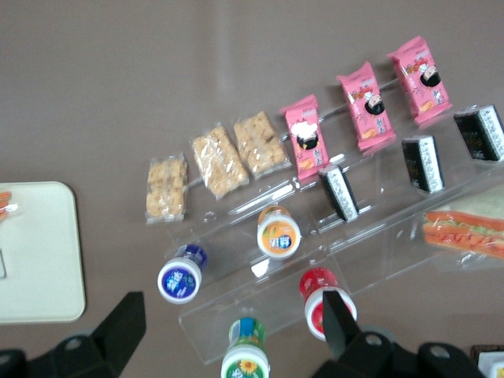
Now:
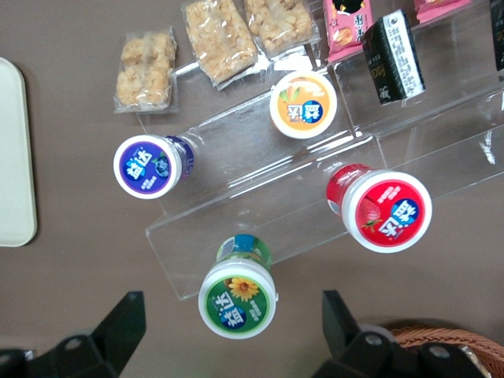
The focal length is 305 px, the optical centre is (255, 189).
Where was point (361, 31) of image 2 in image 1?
[319, 159]
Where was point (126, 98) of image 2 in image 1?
[154, 211]
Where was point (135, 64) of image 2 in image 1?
[158, 187]
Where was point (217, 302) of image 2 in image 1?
[233, 374]
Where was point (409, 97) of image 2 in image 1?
[349, 220]
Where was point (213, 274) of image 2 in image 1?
[229, 357]
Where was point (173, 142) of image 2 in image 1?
[193, 254]
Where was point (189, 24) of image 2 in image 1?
[196, 152]
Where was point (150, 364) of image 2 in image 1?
out of view
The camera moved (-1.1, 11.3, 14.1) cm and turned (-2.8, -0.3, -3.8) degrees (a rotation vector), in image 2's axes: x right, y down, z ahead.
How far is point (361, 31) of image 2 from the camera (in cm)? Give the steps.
Match in image 1: (319, 159)
Lens distortion: small
With the camera's turn undone = (319, 159) rotated by (2.8, 0.3, 3.8) degrees = (323, 148)
Parallax in y = 148 − 31 = 117 px
Pixels from centre = 148 − 189 = -41 px
Depth = (focal length × move down − pixels from centre × move ahead) ÷ parallax = (305 × 11.3 − (-41) × 14.1) ÷ 117 = (3446.5 − (-578.1)) ÷ 117 = 4024.6 ÷ 117 = 34.4 cm
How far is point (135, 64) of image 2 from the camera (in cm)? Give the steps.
Match in image 1: (158, 187)
Lens distortion: small
With the camera's turn undone = (158, 187) rotated by (2.8, 0.3, 3.8) degrees = (160, 166)
Parallax in y = 166 − 64 = 102 px
Pixels from centre = 166 − 189 = -23 px
Depth = (focal length × move down − pixels from centre × move ahead) ÷ parallax = (305 × 11.3 − (-23) × 14.1) ÷ 102 = (3446.5 − (-324.3)) ÷ 102 = 3770.8 ÷ 102 = 37.0 cm
